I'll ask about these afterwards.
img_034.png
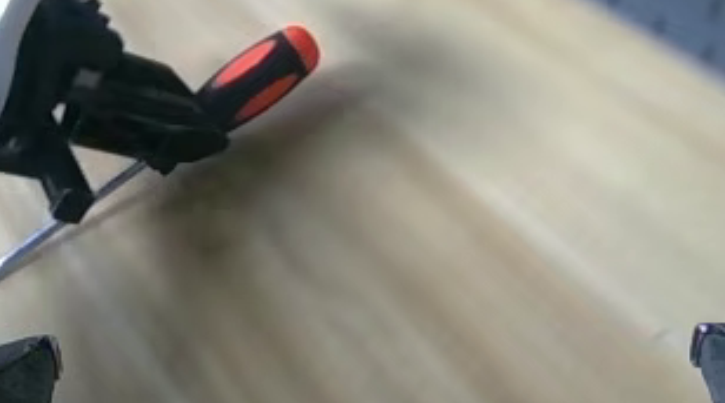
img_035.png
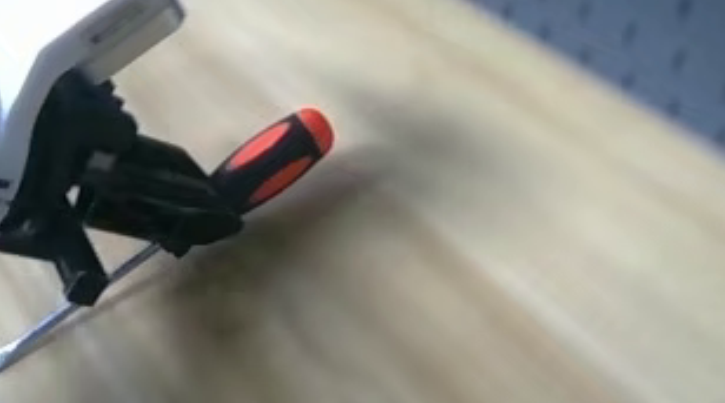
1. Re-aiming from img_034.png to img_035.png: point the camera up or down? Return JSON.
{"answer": "up"}
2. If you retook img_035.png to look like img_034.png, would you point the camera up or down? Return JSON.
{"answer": "down"}
